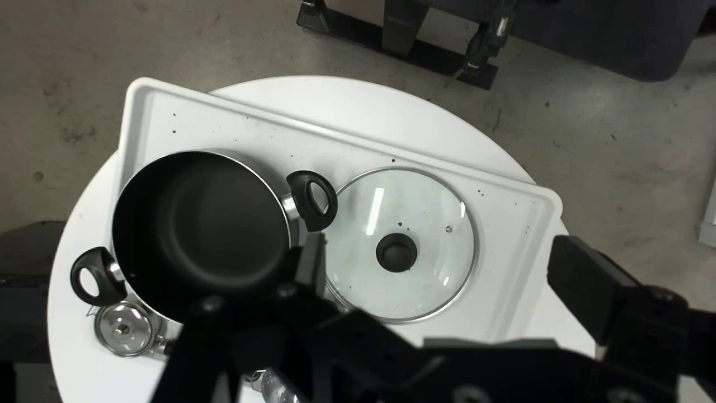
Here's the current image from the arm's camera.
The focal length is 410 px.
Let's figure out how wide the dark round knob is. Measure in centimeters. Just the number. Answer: 6.3
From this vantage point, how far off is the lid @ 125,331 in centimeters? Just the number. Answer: 68.1
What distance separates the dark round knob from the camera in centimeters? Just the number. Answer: 60.6
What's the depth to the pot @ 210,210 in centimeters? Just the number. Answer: 65.7
